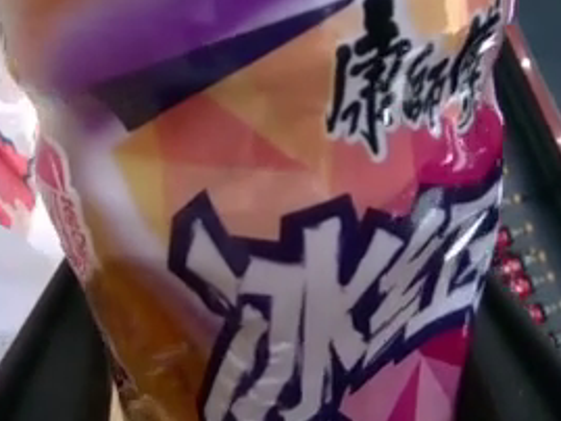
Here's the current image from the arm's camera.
Quick one: depth of the surface at 357,322 (millimetres)? 75
distance camera the surface at 113,238
(in millimetres) 71
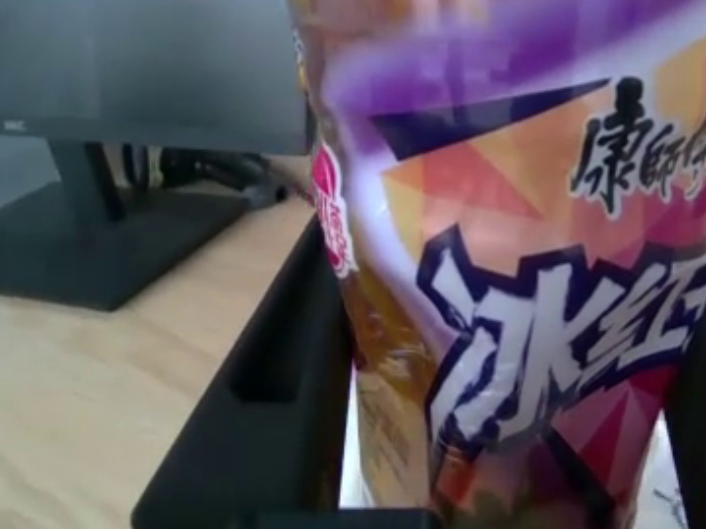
Quick one: depth of the surface at 77,42 (millimetres)? 514
distance camera the surface at 683,374
(in millimetres) 89
